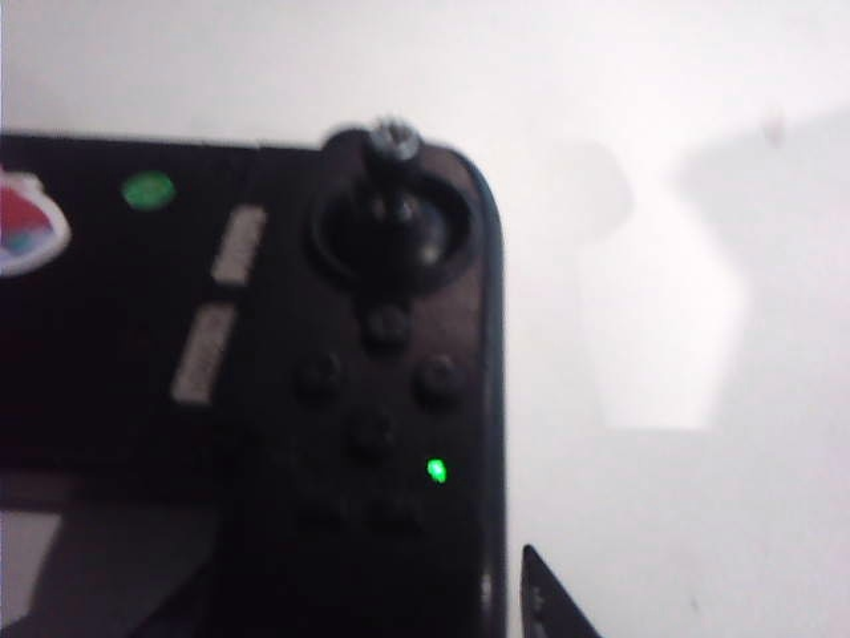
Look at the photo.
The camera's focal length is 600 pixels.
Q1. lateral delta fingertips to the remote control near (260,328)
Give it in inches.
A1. 0.8 inches to the left to line up with the remote control near (260,328).

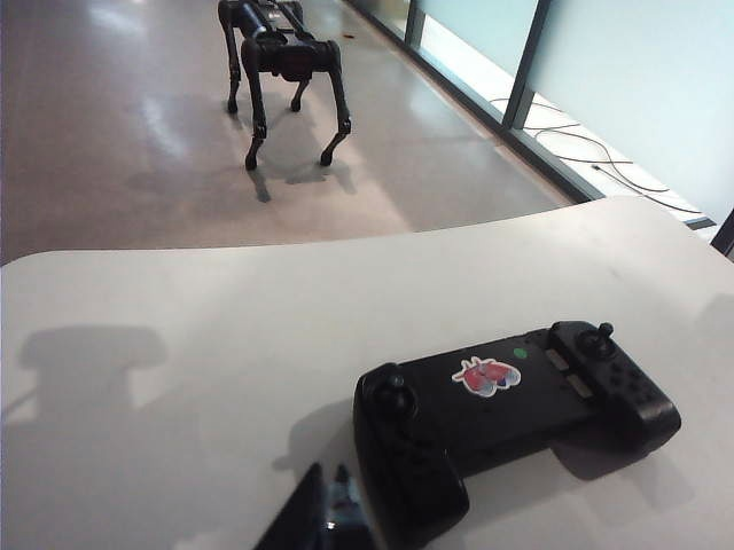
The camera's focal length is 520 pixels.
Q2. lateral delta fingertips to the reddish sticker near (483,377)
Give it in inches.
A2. 3.3 inches to the right to line up with the reddish sticker near (483,377).

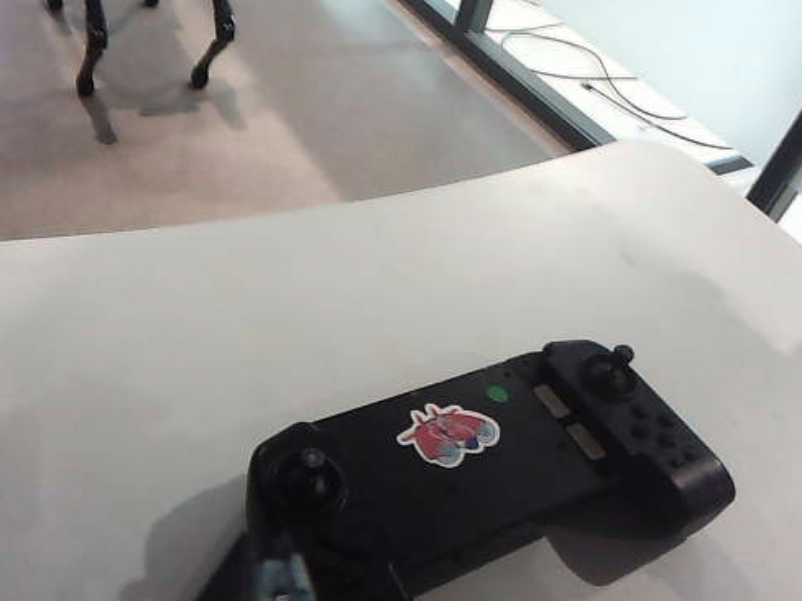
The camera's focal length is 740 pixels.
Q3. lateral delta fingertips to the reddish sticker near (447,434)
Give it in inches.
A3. 2.4 inches to the right to line up with the reddish sticker near (447,434).

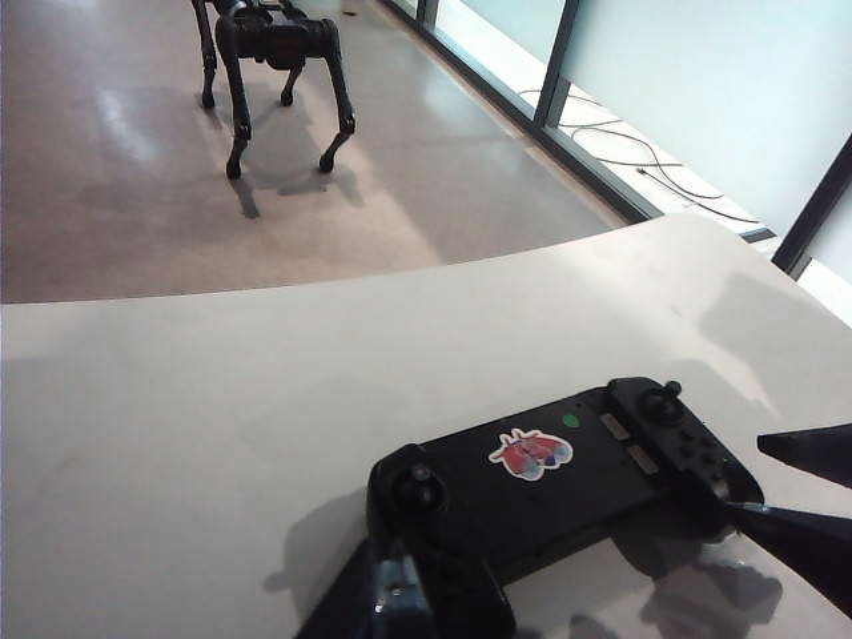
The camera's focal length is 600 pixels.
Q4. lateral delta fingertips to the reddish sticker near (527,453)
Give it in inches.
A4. 2.3 inches to the right to line up with the reddish sticker near (527,453).

